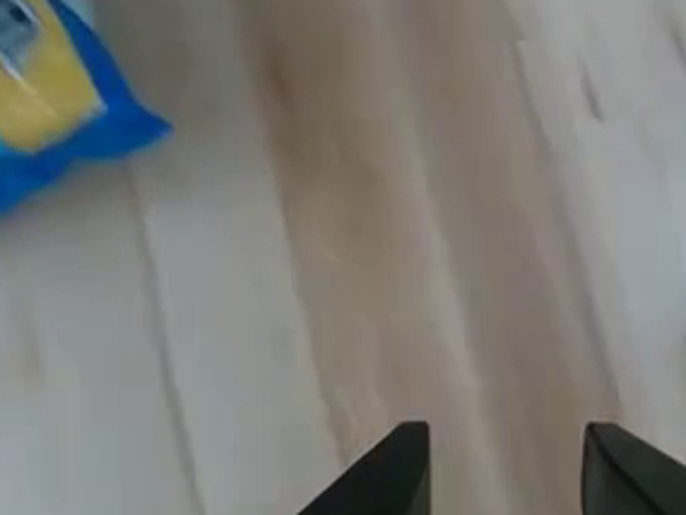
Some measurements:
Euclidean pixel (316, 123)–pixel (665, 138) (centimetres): 10.0
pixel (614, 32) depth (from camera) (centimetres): 21.3
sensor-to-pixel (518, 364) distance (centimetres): 20.6
